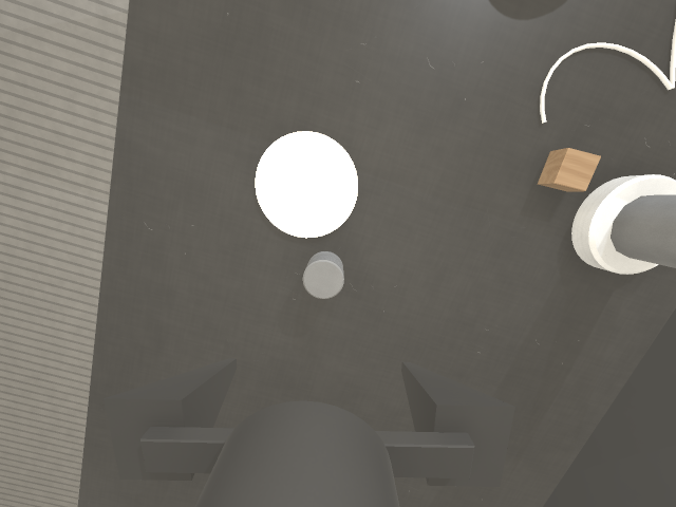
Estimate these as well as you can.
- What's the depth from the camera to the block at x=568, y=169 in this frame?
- around 21 centimeters
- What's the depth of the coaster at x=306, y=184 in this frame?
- around 23 centimeters
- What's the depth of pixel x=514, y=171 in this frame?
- around 23 centimeters
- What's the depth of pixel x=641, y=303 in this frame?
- around 26 centimeters
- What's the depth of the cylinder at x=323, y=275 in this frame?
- around 22 centimeters
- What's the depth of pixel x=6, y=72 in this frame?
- around 103 centimeters
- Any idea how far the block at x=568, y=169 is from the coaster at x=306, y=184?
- around 22 centimeters
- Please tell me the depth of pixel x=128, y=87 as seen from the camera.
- around 22 centimeters
